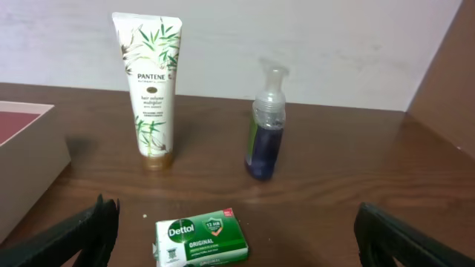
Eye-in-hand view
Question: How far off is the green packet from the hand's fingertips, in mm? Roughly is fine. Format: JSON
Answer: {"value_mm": 158}

